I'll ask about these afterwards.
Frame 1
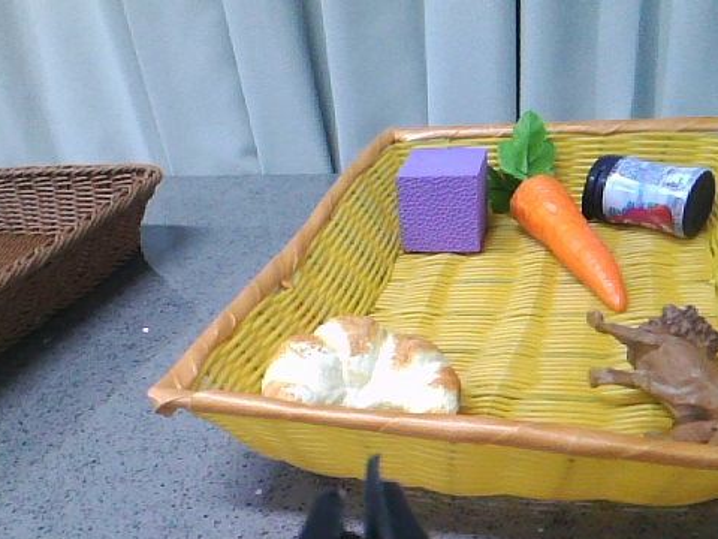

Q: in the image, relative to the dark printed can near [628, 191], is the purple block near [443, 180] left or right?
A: Left.
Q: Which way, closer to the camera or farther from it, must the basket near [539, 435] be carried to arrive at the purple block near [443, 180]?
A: Farther.
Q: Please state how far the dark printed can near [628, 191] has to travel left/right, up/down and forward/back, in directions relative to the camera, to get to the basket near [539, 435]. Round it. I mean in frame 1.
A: Left: 5 inches, down: 6 inches and back: 10 inches.
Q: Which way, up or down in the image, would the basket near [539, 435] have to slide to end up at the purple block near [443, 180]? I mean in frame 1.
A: Up.
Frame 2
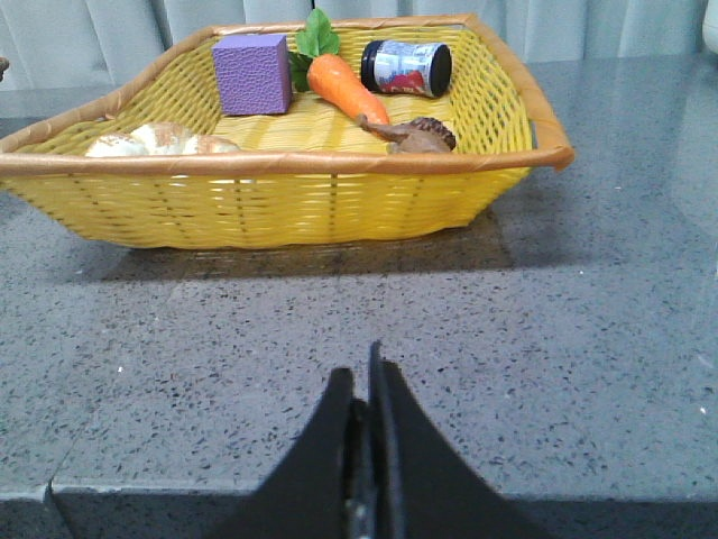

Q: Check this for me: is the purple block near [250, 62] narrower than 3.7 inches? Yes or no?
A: Yes.
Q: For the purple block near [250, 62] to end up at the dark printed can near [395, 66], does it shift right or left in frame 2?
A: Right.
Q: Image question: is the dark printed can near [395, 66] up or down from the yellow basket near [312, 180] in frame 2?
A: Up.
